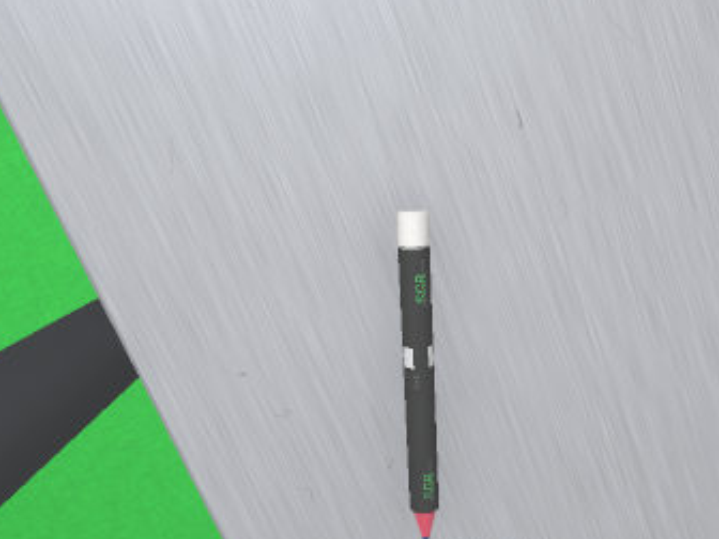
| the point at column 617, row 401 depth value | 21.7 centimetres |
| lens-to-pen at column 418, row 364 distance | 20.8 centimetres |
| the point at column 672, row 65 camera depth | 19.8 centimetres |
